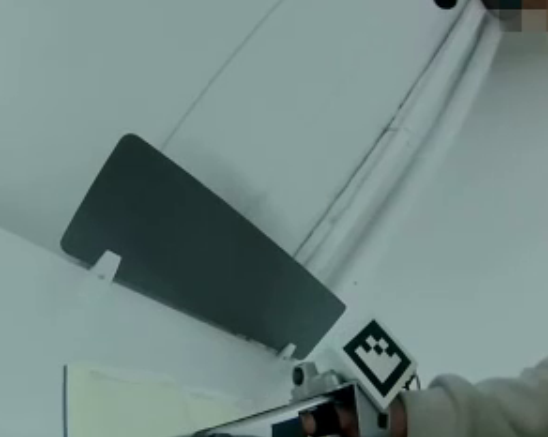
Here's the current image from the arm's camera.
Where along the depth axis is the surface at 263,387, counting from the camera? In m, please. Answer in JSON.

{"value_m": 0.531}

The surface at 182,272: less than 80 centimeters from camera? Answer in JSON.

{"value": true}

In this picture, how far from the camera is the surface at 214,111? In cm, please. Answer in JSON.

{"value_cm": 64.3}

